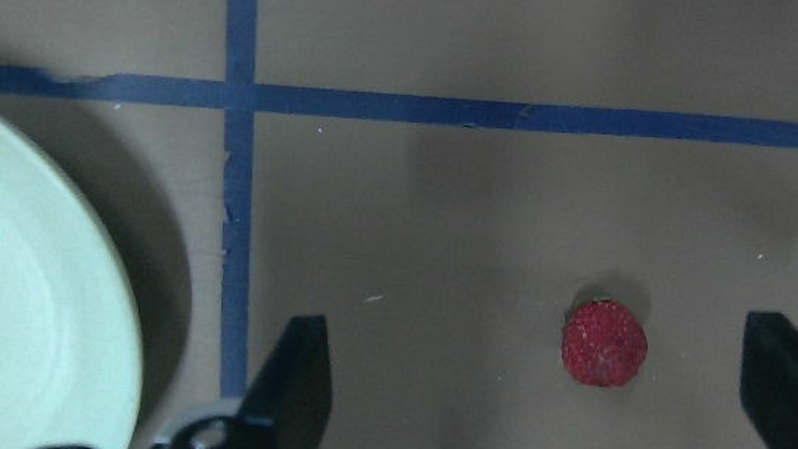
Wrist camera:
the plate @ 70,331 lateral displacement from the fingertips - Left: 16 centimetres.
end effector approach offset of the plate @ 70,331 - 7 centimetres.
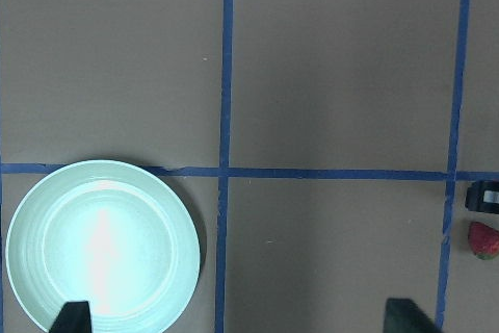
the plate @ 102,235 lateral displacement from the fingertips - Left: 12 centimetres.
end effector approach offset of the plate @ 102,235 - 34 centimetres.
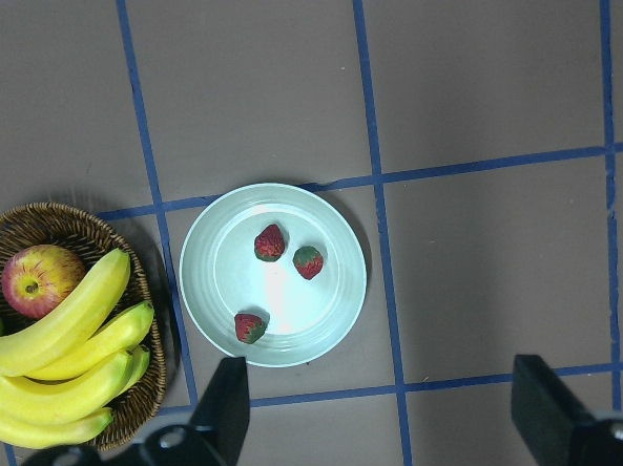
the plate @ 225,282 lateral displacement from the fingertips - Left: 15 centimetres.
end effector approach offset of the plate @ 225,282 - 37 centimetres.
